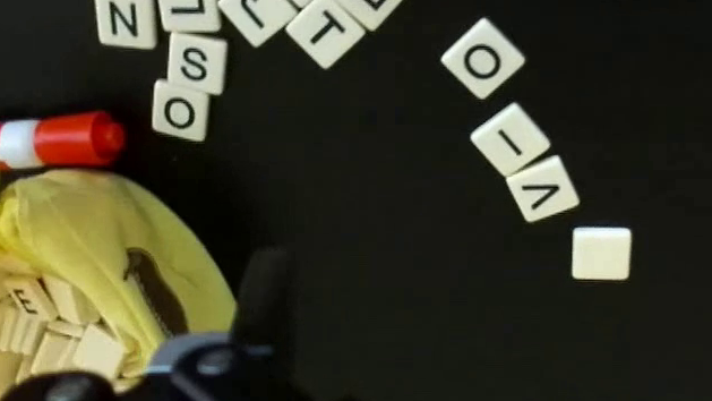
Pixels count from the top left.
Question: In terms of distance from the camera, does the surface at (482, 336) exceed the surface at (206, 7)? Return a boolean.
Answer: true

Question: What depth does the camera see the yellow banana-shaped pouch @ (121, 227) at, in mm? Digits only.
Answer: 277

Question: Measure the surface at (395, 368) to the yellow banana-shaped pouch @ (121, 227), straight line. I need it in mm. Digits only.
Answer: 120

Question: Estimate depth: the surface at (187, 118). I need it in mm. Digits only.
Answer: 287

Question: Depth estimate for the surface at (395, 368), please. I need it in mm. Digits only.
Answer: 327

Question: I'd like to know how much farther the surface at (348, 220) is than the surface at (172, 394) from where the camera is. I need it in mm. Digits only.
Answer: 183

